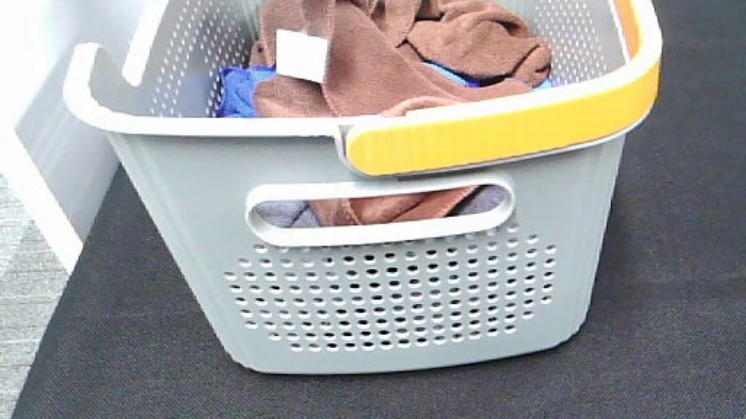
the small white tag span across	0.033 metres
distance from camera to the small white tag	0.448 metres
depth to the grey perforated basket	0.372 metres
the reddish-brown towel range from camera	0.501 metres
